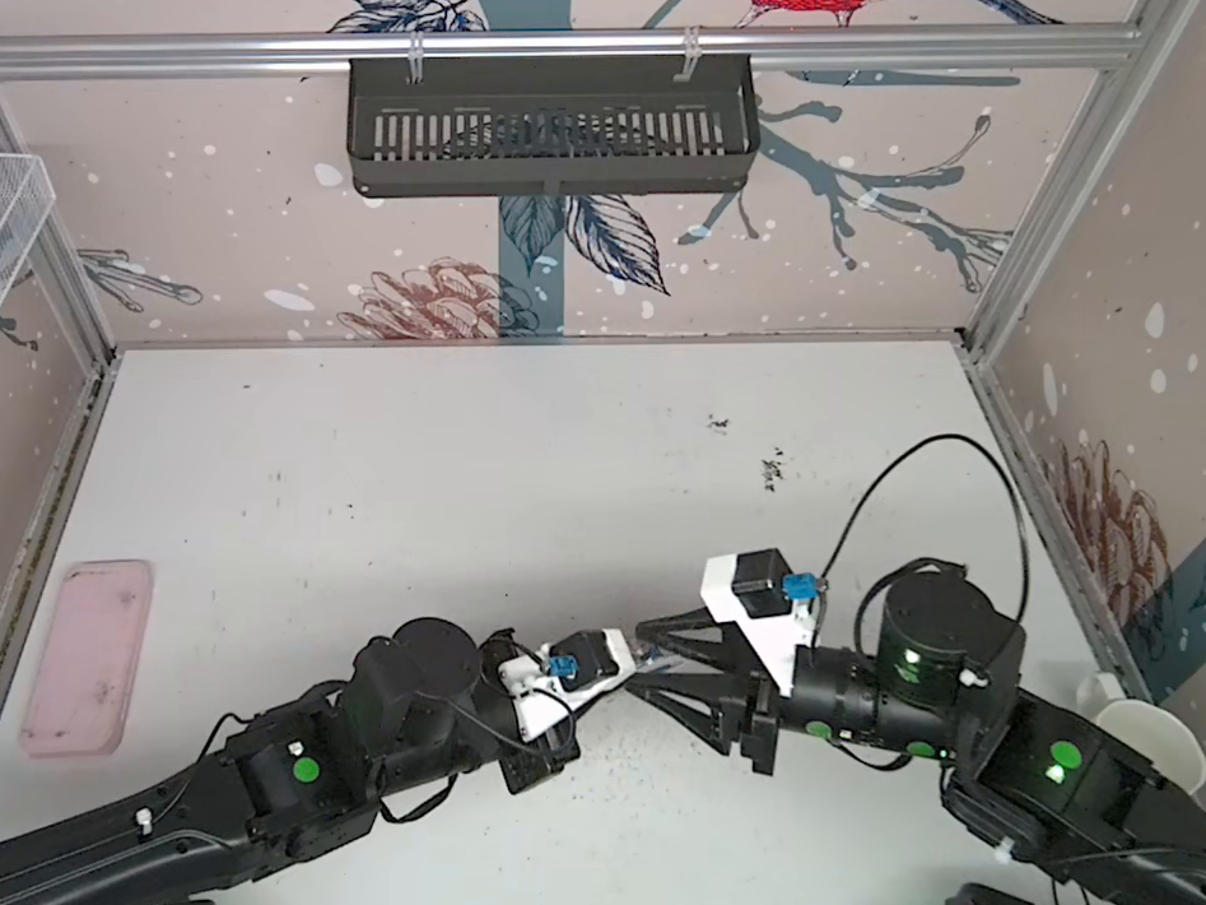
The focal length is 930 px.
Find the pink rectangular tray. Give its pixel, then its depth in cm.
(79, 699), 90.3 cm
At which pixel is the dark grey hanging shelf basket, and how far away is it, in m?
(417, 125), 0.973 m
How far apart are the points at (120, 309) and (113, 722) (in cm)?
59.3
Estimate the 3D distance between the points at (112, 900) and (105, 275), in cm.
91.9
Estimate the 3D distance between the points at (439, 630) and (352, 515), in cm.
52.8
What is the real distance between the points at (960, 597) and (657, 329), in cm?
79.1
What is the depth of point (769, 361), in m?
1.276
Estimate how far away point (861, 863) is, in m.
0.831
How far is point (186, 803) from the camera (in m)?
0.511
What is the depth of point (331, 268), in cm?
122.1
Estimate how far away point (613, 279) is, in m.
1.238
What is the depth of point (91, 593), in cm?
98.8
